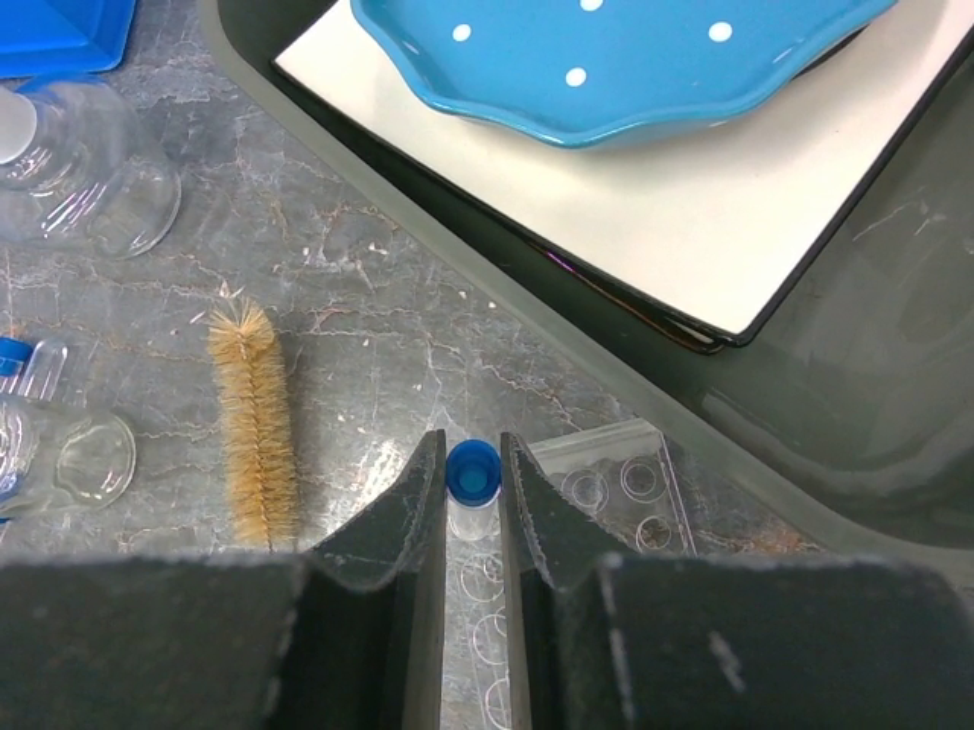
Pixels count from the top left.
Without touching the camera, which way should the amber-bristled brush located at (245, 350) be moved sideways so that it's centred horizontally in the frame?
right
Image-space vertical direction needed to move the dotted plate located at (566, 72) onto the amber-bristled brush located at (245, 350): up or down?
down
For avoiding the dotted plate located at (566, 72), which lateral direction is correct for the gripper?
left
